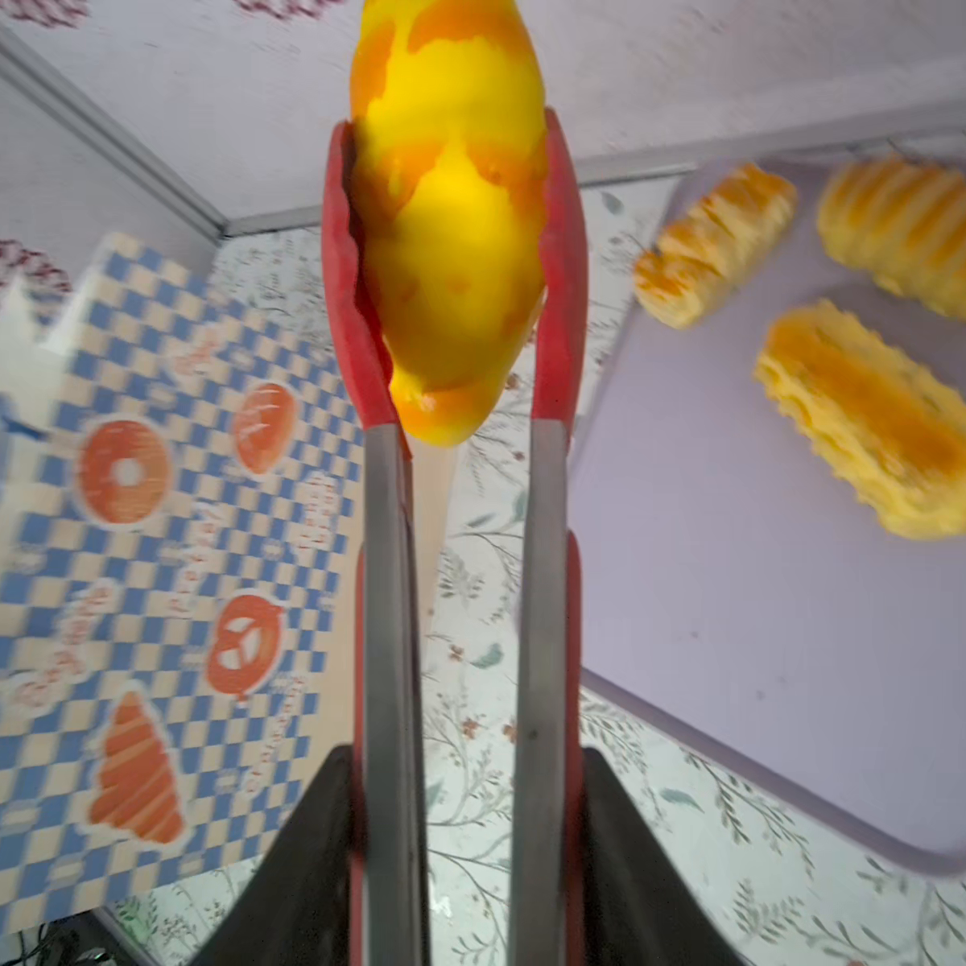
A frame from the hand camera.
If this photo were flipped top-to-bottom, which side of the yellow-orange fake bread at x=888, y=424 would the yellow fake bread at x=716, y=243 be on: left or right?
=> left
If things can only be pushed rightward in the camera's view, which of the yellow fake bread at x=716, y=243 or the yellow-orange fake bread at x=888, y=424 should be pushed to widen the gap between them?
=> the yellow-orange fake bread
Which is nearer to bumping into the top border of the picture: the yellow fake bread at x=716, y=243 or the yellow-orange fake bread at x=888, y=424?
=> the yellow fake bread
